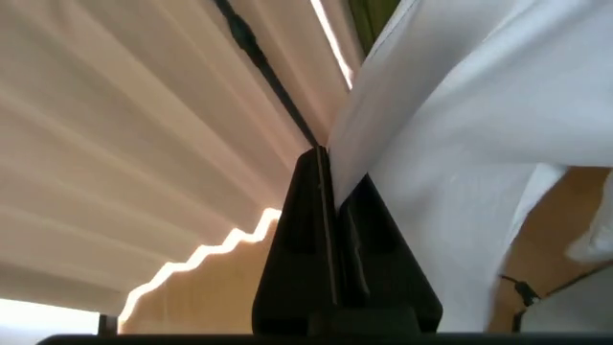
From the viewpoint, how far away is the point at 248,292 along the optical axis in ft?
4.034

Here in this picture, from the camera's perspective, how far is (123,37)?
620 millimetres

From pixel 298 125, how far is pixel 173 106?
0.326 m

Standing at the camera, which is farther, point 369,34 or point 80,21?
point 369,34

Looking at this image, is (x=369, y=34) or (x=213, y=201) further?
(x=213, y=201)

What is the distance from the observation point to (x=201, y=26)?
68.6 cm

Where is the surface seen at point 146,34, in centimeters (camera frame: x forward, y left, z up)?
(64.3, 32.7, 28.9)

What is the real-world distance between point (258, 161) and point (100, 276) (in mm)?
877

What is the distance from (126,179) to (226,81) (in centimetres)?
43.3

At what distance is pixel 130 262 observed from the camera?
1272 millimetres

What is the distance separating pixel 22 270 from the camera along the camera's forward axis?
1.077 meters

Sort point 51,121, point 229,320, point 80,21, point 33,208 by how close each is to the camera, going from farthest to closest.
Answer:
point 229,320
point 33,208
point 51,121
point 80,21

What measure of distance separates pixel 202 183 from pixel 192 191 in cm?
4.3

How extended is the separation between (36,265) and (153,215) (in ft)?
1.516

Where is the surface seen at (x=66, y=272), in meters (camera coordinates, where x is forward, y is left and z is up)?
(1.171, 0.905, -0.389)

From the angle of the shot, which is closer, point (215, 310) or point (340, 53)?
point (340, 53)

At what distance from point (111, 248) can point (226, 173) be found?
549 mm

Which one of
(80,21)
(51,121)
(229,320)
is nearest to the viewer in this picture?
(80,21)

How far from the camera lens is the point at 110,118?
76.1 centimetres

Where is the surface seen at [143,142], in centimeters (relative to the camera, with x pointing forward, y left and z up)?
(84.4, 43.6, 8.0)

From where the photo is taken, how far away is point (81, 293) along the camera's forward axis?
4.192 feet

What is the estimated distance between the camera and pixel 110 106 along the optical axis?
746 millimetres

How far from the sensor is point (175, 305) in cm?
136.0
